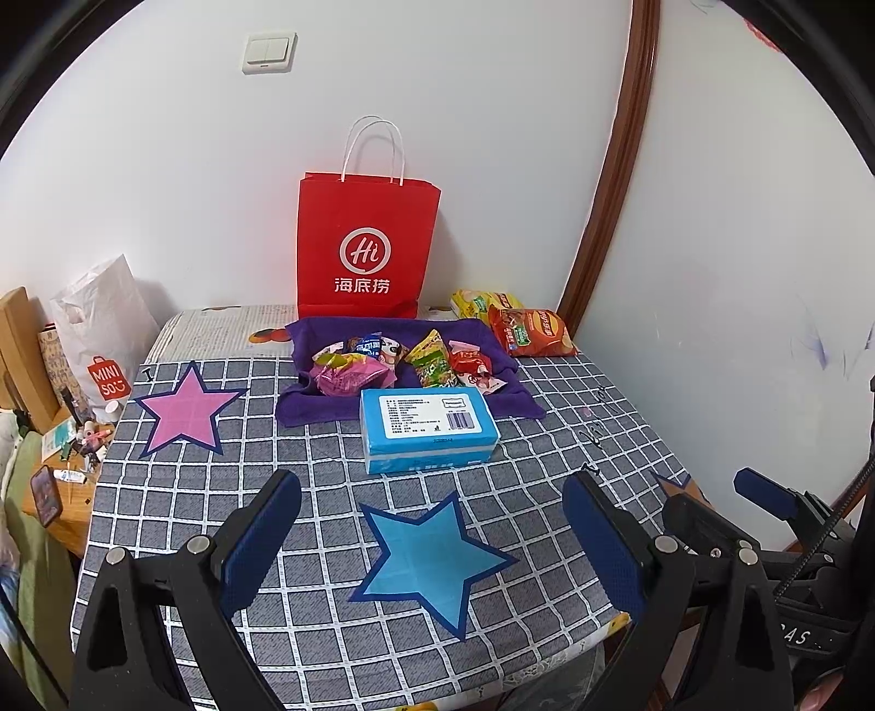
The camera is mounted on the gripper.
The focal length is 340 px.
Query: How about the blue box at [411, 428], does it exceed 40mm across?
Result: Yes
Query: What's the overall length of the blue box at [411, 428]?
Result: Judging from the image, the blue box at [411, 428] is about 159mm long.
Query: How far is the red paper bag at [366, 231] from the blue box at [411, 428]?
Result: Measured in 3D, the distance from the red paper bag at [366, 231] to the blue box at [411, 428] is 326mm.
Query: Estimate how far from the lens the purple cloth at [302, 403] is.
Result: The scene depth at the purple cloth at [302, 403] is 402mm.
